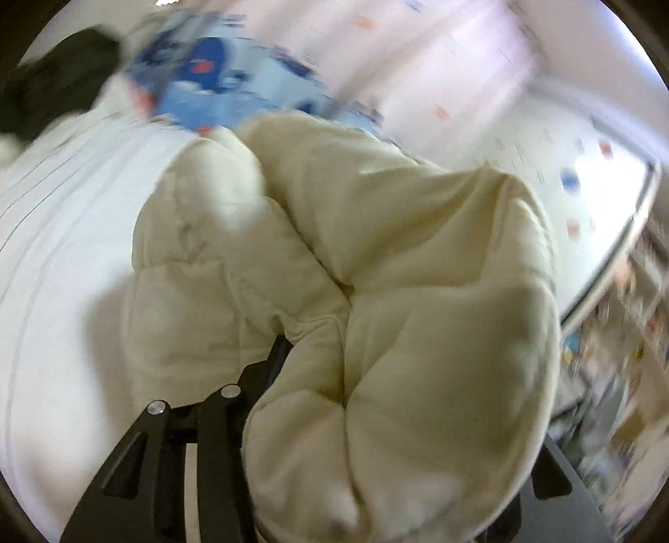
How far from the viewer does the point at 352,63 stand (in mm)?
848

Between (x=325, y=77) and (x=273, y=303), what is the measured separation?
3.840 feet

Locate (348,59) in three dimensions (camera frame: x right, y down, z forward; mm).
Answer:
(59, -976, 826)

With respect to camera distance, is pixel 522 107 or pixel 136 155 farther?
pixel 522 107

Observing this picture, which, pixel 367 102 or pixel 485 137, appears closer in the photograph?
pixel 367 102

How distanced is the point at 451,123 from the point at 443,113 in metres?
0.113

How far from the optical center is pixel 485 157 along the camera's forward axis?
1.492m

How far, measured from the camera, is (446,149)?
4.493ft

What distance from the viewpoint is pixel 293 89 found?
855 millimetres

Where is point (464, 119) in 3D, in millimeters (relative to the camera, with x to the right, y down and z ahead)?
(803, -994, 1214)

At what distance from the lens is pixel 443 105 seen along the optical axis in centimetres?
109.7

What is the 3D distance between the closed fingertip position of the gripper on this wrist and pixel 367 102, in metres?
1.133

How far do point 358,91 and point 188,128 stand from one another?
742mm

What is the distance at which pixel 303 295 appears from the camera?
0.113m

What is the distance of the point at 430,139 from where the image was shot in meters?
1.265

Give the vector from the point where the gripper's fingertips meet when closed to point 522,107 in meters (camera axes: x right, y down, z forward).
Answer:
(1.453, -1.369, 1.109)

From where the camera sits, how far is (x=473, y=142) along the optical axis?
1.417m

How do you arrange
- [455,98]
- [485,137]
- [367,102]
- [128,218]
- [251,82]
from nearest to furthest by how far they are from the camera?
[128,218], [251,82], [367,102], [455,98], [485,137]

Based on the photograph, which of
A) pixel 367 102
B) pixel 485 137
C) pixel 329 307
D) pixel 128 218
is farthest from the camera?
pixel 485 137

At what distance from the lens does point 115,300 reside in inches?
9.35

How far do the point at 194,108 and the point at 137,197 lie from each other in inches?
22.10

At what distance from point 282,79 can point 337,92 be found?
0.276 metres

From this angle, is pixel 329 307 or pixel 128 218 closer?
pixel 329 307

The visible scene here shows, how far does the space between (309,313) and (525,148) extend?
2010 mm

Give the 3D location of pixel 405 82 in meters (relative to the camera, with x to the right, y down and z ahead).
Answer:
(0.335, -0.928, 0.912)

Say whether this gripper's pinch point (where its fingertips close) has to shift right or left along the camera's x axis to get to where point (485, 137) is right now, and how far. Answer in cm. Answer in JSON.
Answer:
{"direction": "right", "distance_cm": 109.3}
